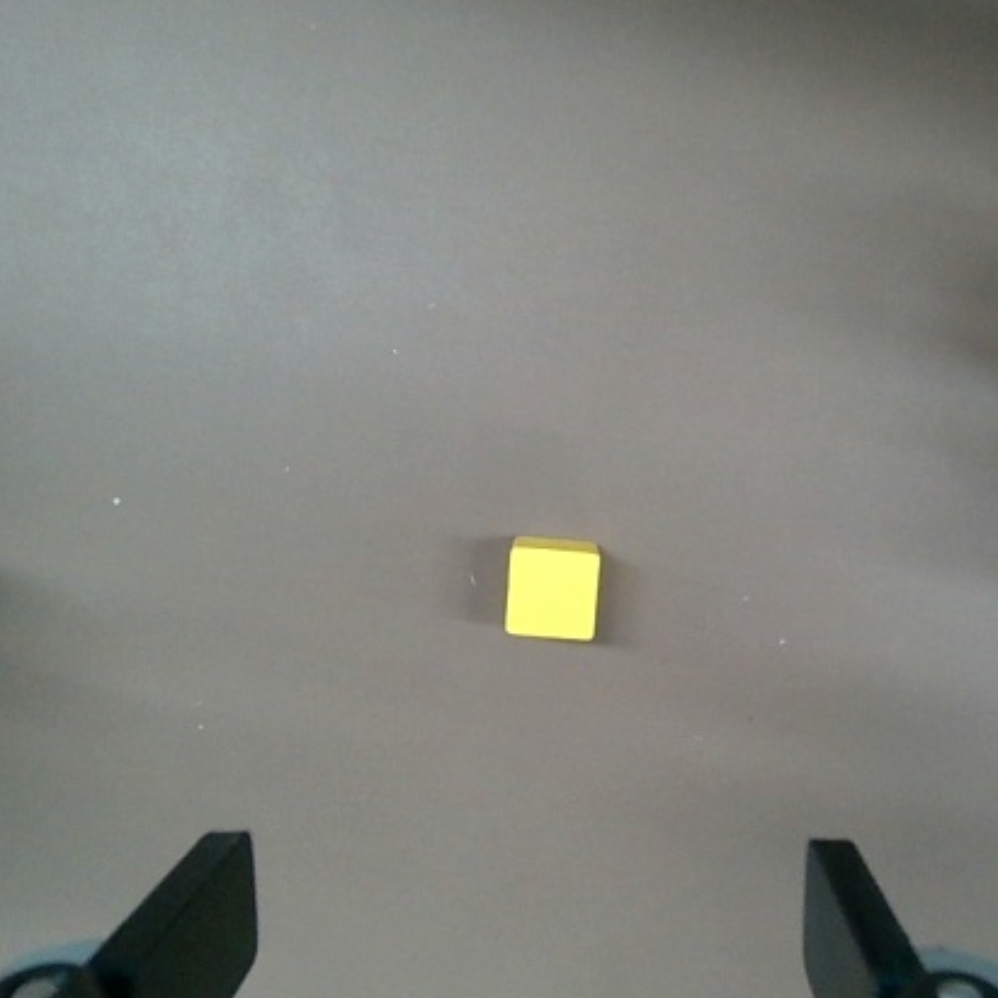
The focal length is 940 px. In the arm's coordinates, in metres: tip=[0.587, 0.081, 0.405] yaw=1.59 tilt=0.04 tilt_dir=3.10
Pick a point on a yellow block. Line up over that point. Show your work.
Yellow block: at (554, 576)
Going straight down, the gripper lands at: (574, 578)
Error right in the image ≈ -0.011 m
Error up in the image ≈ 0.001 m
Image right, in the arm's axes = (cos(yaw), sin(yaw)) = (cos(1.59), sin(1.59)) = (-0.019, 1.000)
Image up, in the arm's axes = (-sin(yaw), cos(yaw)) = (-1.000, -0.019)
Move = error right * image right + error up * image up = -0.011 * (-0.019, 1.000) + 0.001 * (-1.000, -0.019) = (-0.001, -0.011) m
Goal = tip + move = (0.587, 0.081) + (-0.001, -0.011) = (0.586, 0.070) m
Distance to move = sqrt((-0.001)^2 + (-0.011)^2) = 0.011 m
Lined up to begin with (within 0.02 m)? 0.011 < 0.02, so yes
